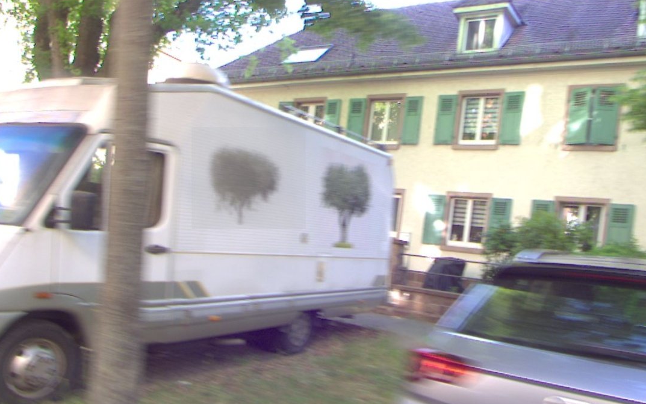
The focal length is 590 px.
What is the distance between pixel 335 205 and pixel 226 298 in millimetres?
2326

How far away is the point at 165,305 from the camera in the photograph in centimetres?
529

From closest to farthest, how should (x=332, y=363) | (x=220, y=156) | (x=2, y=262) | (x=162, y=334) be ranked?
(x=2, y=262)
(x=162, y=334)
(x=220, y=156)
(x=332, y=363)

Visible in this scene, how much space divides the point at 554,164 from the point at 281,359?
10869 mm

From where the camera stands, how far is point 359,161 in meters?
8.35

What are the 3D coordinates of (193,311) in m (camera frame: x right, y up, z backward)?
(-1.22, -0.99, -5.54)

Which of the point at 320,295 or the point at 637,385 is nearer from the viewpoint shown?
the point at 637,385

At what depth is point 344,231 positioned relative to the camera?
8.07 meters

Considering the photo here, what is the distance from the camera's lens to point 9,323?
13.8ft

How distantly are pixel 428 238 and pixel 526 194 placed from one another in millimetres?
2893

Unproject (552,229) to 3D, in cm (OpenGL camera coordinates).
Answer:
(457, -53, -1173)

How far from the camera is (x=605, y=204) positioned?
571 inches

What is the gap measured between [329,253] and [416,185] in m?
9.96

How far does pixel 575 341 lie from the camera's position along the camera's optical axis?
2.47 meters

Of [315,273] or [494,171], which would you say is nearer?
[315,273]

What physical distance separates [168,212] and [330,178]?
279 centimetres

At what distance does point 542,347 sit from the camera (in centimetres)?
237

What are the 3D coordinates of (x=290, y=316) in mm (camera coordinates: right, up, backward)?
(-386, -1317, -6987)

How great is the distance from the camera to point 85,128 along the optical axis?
4.75 meters

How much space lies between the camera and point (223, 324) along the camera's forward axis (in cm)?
595

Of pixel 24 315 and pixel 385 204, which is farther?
pixel 385 204

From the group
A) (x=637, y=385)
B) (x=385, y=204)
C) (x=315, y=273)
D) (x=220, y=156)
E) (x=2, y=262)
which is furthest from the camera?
(x=385, y=204)

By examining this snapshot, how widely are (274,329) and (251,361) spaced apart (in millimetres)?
697
